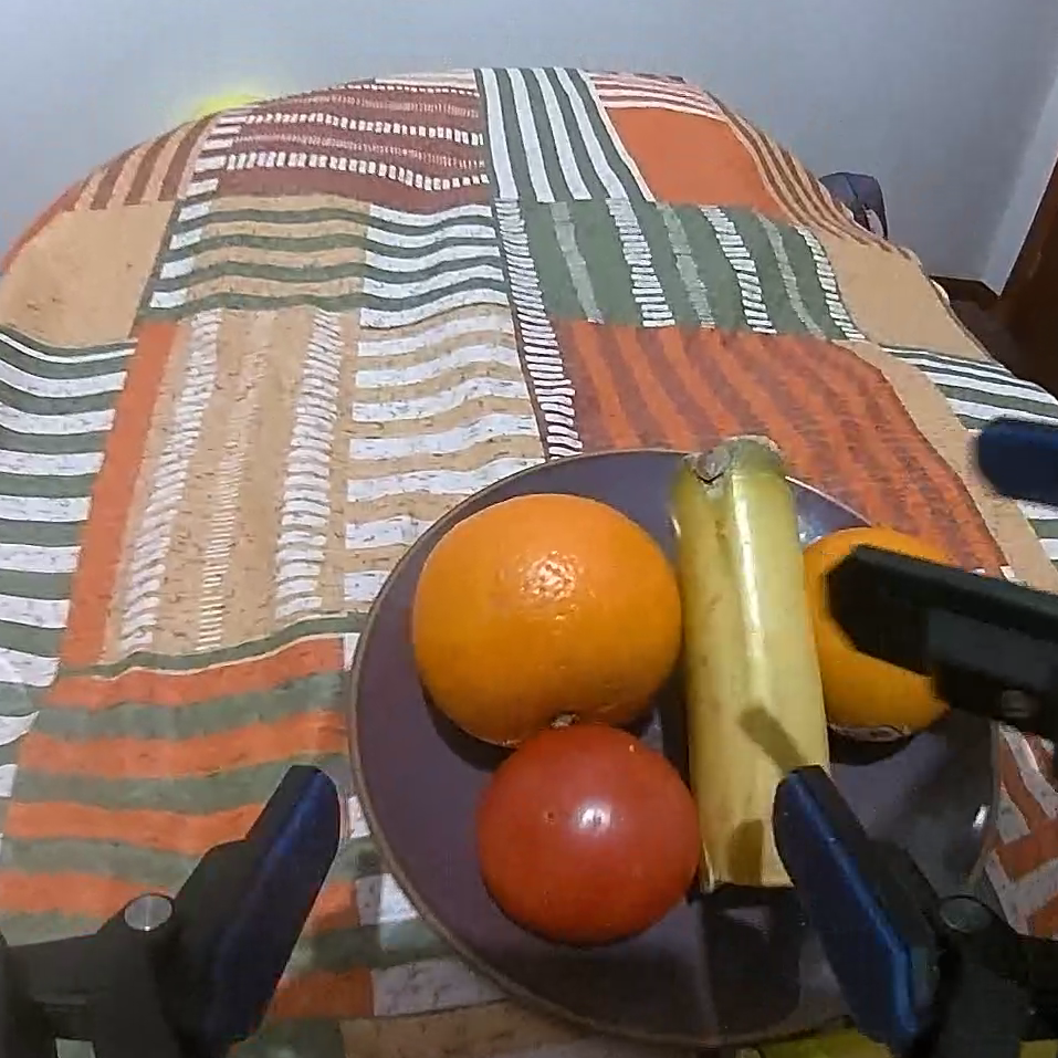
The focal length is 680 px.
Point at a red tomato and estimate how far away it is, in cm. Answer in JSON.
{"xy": [585, 818], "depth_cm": 13.5}
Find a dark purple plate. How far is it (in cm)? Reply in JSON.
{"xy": [725, 967], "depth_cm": 14.8}
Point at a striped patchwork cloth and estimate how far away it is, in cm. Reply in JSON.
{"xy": [69, 643], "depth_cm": 19.8}
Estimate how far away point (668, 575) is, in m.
0.16
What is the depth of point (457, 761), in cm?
17.8
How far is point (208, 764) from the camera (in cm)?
17.7
